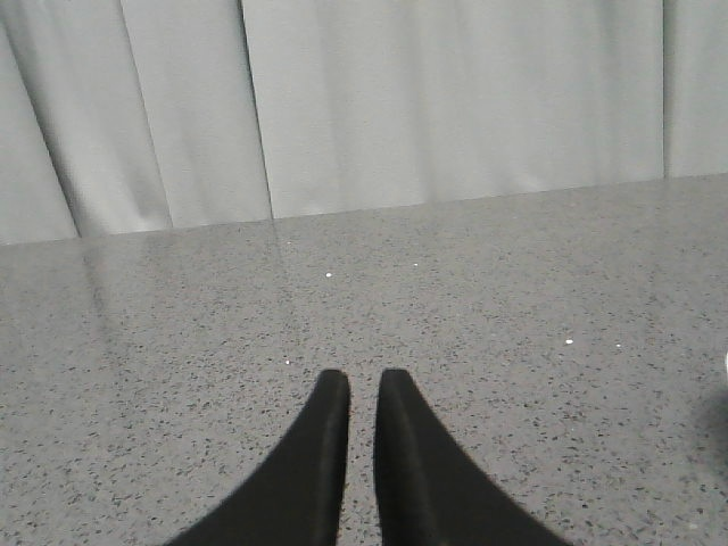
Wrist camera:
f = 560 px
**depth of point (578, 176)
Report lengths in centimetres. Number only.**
62.0

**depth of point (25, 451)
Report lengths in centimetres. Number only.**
29.0

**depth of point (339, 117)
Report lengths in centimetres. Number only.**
59.7

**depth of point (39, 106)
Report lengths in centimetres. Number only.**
61.6

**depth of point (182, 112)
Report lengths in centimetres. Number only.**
60.5

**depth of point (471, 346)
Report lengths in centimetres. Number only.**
33.0

